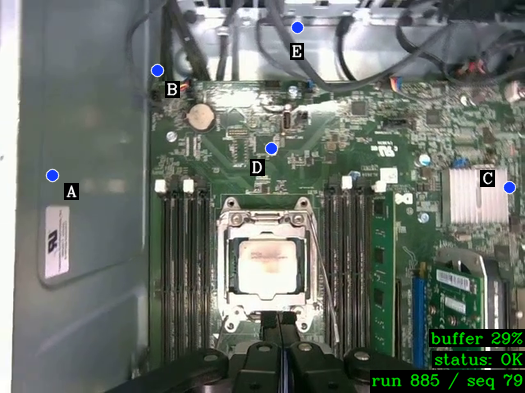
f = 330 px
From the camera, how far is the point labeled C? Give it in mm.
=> 250
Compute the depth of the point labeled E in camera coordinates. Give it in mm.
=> 270
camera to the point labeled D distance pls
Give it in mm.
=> 252
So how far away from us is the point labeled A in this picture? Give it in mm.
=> 138
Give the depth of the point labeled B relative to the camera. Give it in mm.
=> 264
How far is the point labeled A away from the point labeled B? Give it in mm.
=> 158
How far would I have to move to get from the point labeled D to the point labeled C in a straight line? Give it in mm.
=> 188
